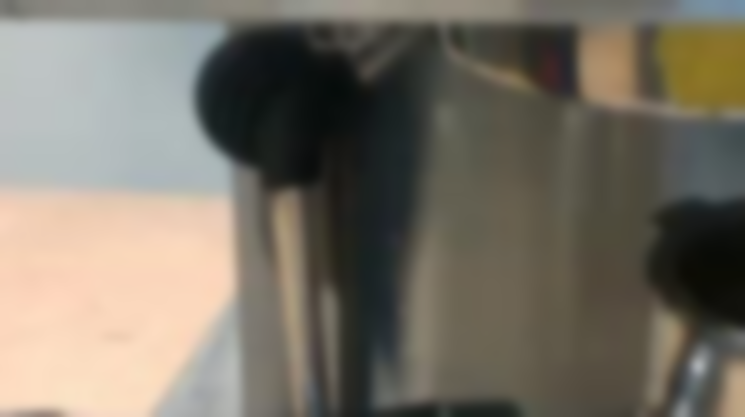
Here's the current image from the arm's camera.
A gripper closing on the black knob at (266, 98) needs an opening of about 2.8 centimetres.
